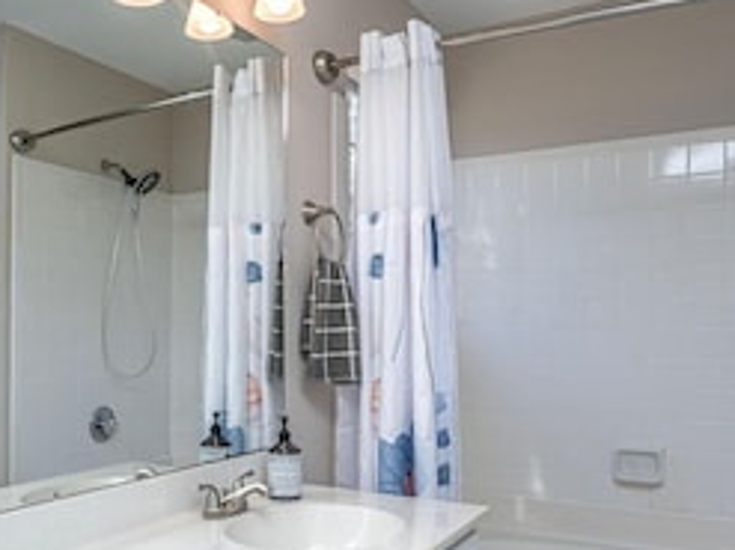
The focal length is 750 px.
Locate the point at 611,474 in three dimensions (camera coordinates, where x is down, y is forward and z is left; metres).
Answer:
(0.75, 2.96, -0.86)

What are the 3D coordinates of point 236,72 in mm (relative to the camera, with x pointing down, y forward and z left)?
(-501, 1920, 347)

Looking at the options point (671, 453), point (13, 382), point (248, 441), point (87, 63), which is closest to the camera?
point (13, 382)

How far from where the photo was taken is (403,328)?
211 centimetres

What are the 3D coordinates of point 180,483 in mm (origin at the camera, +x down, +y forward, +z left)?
(476, 1632, 433)

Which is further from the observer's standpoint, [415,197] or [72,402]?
[415,197]

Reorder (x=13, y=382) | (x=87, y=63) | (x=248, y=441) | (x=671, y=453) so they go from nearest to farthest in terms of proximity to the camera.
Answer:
(x=13, y=382), (x=87, y=63), (x=248, y=441), (x=671, y=453)

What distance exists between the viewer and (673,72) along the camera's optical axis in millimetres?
3058

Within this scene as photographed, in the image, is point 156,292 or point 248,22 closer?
point 156,292

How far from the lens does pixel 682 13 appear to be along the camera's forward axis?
308cm

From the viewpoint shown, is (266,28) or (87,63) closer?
(87,63)

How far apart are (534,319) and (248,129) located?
160 centimetres

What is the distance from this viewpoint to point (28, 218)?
130 centimetres

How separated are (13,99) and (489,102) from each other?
2.29 m

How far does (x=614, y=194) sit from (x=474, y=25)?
90 cm

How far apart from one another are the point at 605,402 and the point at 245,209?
1722 millimetres

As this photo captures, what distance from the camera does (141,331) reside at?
1.58 metres

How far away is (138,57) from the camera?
63.6 inches

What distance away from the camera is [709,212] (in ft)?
9.68

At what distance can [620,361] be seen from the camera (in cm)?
300

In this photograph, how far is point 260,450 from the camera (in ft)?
6.39

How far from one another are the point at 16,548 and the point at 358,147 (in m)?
1.47

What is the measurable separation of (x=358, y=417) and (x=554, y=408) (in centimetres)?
109
